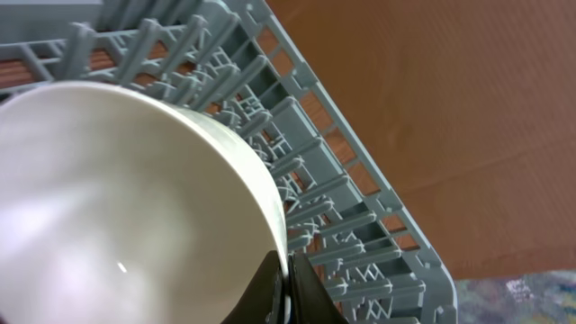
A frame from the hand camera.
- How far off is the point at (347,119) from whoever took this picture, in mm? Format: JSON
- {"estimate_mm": 520}
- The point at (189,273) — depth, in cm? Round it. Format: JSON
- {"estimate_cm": 14}
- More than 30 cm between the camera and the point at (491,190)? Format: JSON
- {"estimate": true}
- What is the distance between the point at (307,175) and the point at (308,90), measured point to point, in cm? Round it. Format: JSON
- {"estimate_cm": 11}
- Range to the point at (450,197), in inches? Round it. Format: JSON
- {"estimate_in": 19}
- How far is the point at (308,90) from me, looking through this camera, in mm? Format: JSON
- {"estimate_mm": 349}
